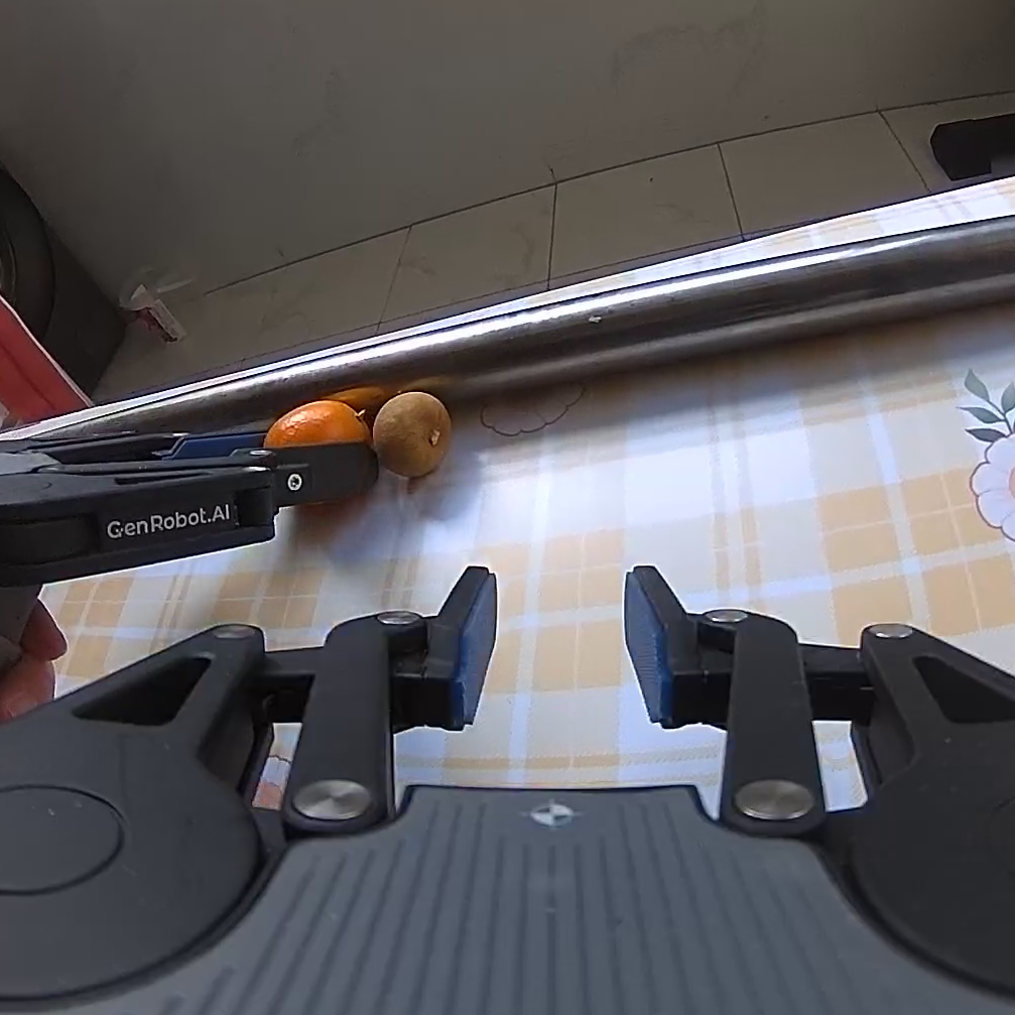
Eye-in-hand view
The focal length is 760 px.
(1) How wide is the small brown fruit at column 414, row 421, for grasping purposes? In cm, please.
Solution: 2.6
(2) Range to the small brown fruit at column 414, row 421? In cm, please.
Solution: 25.0
